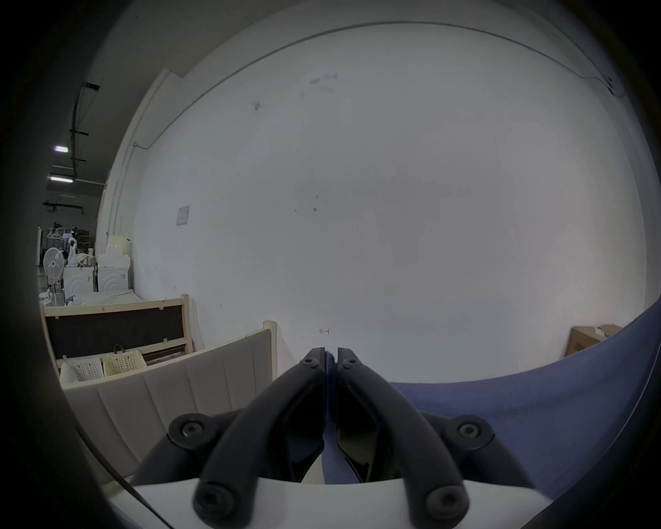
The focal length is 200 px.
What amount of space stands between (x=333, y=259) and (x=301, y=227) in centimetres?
22.1

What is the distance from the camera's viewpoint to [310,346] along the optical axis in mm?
871

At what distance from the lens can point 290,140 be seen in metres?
0.930

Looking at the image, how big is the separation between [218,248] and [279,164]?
2.098ft

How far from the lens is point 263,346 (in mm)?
829

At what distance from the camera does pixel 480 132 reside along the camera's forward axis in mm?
575

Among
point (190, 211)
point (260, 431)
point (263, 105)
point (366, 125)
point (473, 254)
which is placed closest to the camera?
point (260, 431)

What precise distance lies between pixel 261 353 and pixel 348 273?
1.779 ft

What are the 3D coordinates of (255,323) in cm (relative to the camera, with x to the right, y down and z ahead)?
(-41.1, 31.7, 98.8)

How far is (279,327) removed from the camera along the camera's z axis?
933 mm

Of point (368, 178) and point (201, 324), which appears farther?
point (201, 324)

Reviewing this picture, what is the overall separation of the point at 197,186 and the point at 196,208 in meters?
0.200

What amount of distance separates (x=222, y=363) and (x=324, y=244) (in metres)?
0.643

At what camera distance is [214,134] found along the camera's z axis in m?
1.213

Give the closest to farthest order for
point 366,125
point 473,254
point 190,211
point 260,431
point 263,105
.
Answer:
point 260,431, point 473,254, point 366,125, point 263,105, point 190,211

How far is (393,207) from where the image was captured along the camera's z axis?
2.435 ft

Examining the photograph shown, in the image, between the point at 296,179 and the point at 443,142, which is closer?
the point at 443,142

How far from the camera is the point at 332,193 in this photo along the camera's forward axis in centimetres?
83.9

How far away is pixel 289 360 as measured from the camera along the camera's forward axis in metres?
0.912

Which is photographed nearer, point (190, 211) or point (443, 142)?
point (443, 142)

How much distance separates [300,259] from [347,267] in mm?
226

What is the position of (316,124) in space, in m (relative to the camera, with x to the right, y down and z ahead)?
(-0.077, -0.753, 0.873)

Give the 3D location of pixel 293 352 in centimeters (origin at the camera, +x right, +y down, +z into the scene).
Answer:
(-18.5, 43.8, 90.3)
